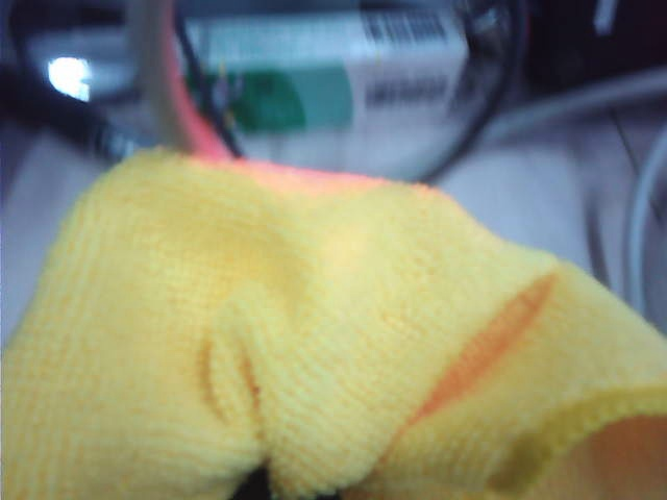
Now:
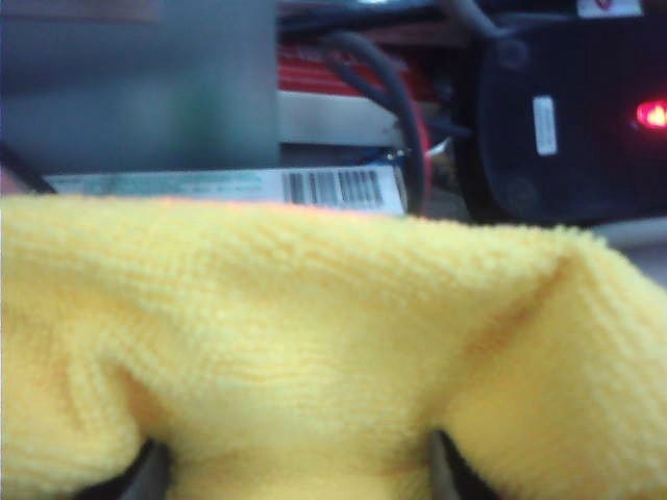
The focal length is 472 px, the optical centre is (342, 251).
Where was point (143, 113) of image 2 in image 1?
out of view
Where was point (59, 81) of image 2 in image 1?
out of view
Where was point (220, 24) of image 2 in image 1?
out of view
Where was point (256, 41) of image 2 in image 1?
out of view
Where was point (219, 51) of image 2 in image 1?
out of view
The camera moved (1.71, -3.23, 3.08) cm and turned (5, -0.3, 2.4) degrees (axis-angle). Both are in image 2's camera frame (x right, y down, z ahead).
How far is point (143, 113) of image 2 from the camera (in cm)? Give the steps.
Match in image 1: out of view, so can't triangulate
Depth by eye ≈ 11.1 cm
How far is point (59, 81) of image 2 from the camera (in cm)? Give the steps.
Match in image 1: out of view, so can't triangulate
Depth by eye ≈ 10.4 cm
